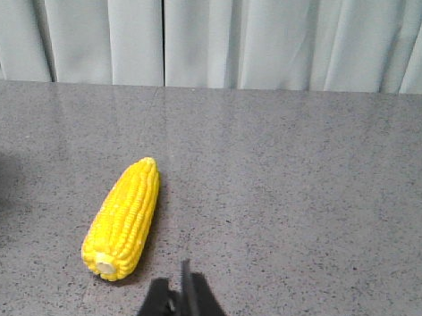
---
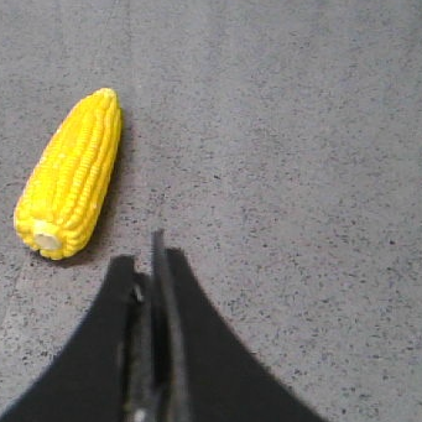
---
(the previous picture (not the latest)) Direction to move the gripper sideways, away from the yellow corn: right.
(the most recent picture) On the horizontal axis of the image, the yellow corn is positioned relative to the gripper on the left.
